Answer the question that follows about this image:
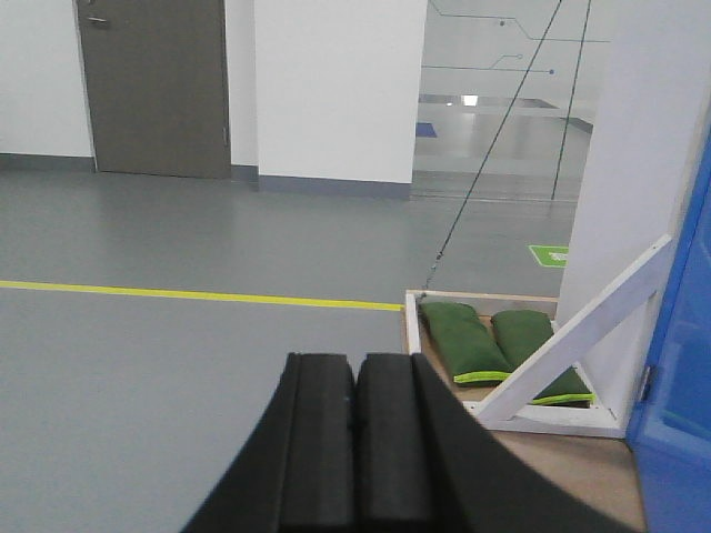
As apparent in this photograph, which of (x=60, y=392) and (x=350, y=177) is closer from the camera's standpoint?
(x=60, y=392)

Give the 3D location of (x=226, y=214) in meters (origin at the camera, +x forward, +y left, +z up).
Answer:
(3.043, 0.716, 0.189)

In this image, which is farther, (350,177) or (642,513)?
(350,177)

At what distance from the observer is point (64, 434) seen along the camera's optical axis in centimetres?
140.8

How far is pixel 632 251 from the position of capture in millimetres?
1408

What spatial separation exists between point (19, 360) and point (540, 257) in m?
2.16

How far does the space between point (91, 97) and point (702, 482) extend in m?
3.79

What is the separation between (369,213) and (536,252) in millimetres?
943

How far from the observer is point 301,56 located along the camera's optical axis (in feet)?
10.52

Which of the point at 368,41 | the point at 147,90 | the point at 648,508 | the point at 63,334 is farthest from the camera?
the point at 147,90

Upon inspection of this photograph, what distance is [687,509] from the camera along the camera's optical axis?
992mm

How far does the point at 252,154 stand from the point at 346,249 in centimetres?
136.7

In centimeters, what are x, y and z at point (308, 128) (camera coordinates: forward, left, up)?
(333.5, 28.5, 73.5)

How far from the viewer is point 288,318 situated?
6.564 feet

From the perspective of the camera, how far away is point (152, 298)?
6.927 ft

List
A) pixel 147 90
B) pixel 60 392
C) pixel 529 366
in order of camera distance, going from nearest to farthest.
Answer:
pixel 529 366
pixel 60 392
pixel 147 90

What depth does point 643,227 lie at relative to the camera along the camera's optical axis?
1.36 metres

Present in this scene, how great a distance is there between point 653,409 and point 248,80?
9.778 ft

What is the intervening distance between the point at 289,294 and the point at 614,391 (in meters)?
1.20

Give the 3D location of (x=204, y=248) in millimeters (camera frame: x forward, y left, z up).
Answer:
(2589, 708, 3)

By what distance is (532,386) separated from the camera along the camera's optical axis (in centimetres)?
140.2

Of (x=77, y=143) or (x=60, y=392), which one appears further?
(x=77, y=143)

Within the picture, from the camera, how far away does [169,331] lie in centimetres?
189.3
